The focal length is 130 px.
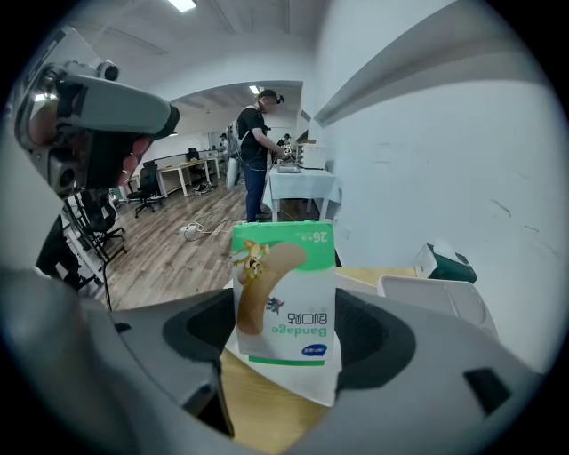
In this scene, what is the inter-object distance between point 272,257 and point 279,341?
0.191 ft

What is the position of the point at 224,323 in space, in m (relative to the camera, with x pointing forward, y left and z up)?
(0.069, 0.037, -0.062)

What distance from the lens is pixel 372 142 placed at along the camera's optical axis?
672 millimetres

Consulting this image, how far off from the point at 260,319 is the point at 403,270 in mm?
375

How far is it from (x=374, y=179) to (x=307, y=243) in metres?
0.851

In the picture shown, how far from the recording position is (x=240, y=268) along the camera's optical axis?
0.084 metres

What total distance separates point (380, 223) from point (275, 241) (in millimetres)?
777

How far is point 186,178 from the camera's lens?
3.198 meters

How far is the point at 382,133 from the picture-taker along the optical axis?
1.826 feet

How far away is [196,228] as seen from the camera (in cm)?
160.9

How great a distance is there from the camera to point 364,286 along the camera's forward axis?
173 millimetres

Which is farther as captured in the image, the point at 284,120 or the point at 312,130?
the point at 284,120

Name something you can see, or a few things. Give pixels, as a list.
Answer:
- white box (436,298)

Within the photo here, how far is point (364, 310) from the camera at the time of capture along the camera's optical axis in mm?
54

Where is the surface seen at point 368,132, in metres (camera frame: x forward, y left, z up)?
(0.691, -0.558, 0.606)

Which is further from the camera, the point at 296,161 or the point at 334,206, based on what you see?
the point at 296,161

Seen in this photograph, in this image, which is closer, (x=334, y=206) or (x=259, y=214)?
(x=334, y=206)

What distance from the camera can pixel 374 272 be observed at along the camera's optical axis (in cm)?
26.4
